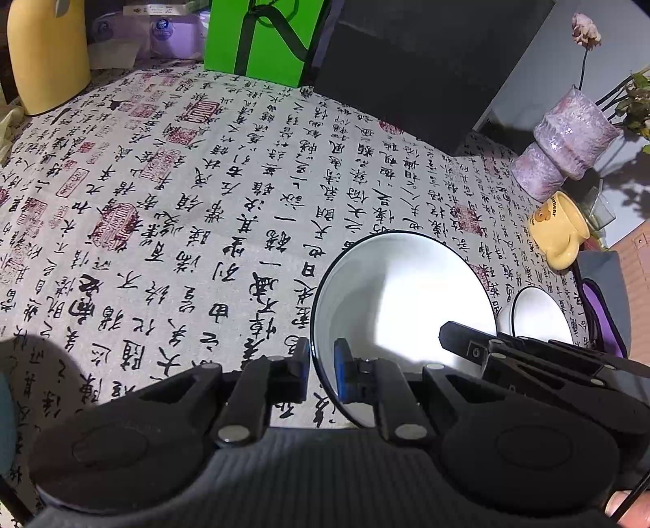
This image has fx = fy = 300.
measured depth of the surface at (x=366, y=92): 422 millimeters.
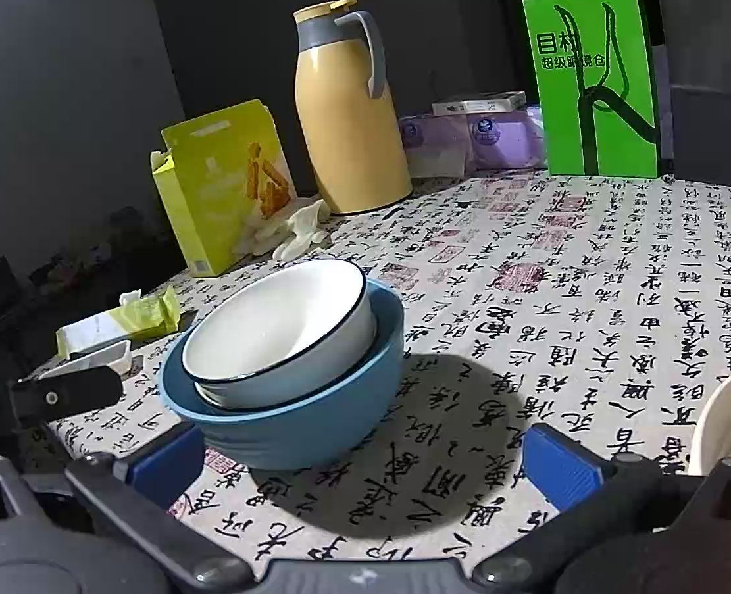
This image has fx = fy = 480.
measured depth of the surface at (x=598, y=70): 588 millimeters.
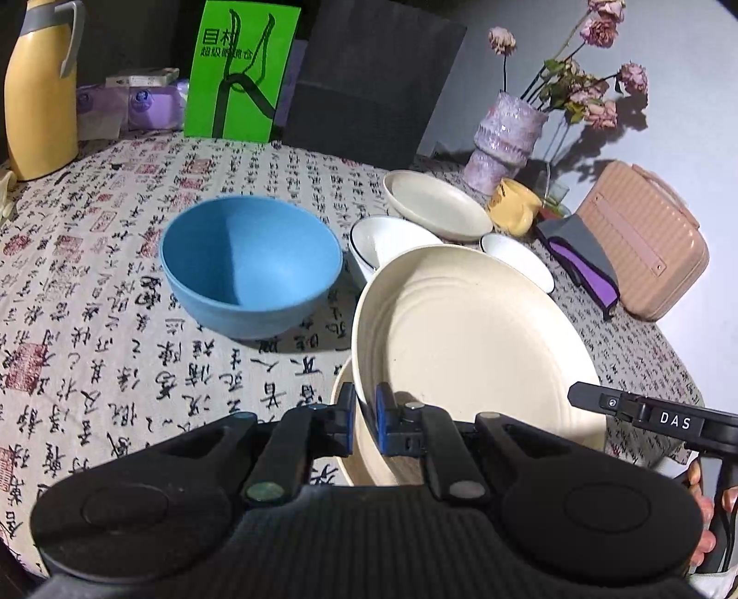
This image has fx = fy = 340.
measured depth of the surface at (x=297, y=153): 599 millimeters.
